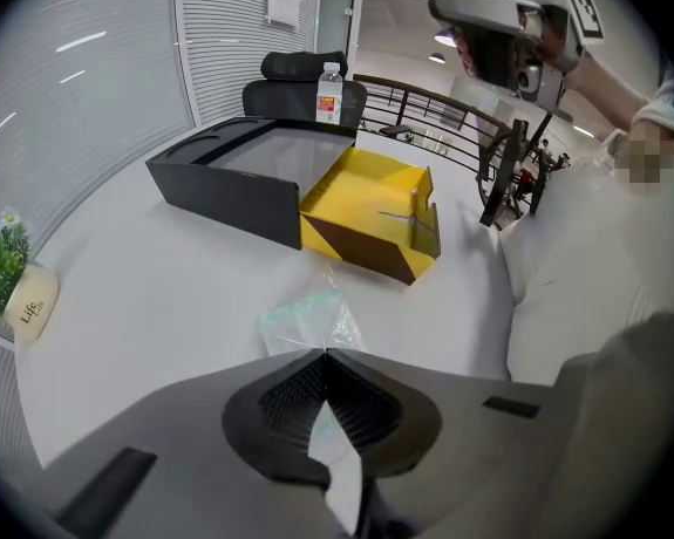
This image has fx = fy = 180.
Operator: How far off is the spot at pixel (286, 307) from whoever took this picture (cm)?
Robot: Roughly 15.3 cm.
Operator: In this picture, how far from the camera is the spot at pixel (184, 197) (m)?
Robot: Depth: 0.176 m.
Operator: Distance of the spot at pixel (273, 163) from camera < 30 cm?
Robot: yes
